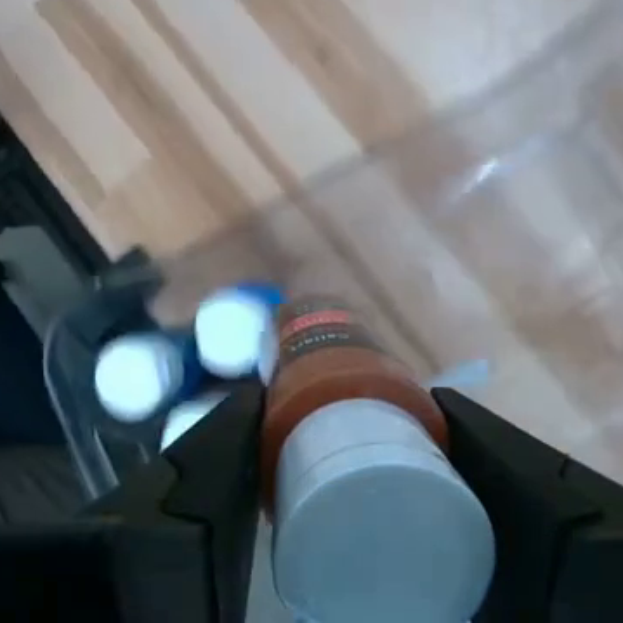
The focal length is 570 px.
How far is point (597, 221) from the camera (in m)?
0.267
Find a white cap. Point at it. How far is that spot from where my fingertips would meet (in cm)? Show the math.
Where the fingertips would meet: at (347, 408), depth ≈ 10.9 cm
White cap: at (384, 533), depth ≈ 6.4 cm
Forward = object depth − fingertip depth = 6.4 − 10.9 = -4.5 cm
Right of the fingertips ≈ 0.0 cm
Down from the fingertips ≈ 0.7 cm
Straight-line distance = √(forward² + right² + down²) = √((-4.5)² + 0.0² + 0.7²) = 4.6 cm
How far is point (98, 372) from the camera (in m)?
0.207
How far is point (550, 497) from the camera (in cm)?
6.5
